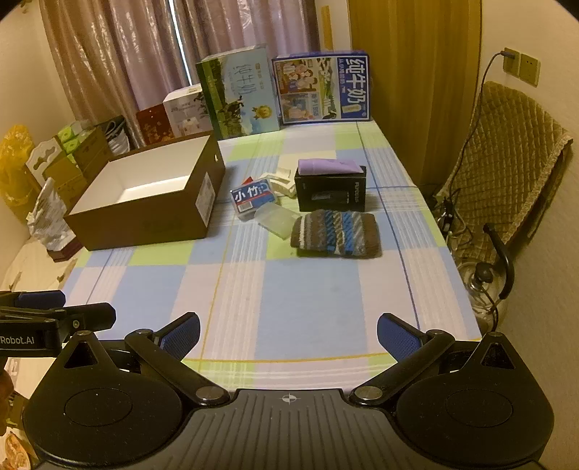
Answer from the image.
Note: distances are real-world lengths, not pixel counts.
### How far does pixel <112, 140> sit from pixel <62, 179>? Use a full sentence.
The distance separating pixel <62, 179> and pixel <112, 140> is roughly 48 cm.

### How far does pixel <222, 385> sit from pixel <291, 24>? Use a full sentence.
The distance separating pixel <291, 24> and pixel <222, 385> is roughly 174 cm.

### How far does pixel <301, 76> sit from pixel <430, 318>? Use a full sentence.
The distance separating pixel <430, 318> and pixel <301, 76> is roughly 72 cm.

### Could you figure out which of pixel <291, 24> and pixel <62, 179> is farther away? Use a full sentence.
Between pixel <291, 24> and pixel <62, 179>, the one lying at greater depth is pixel <291, 24>.

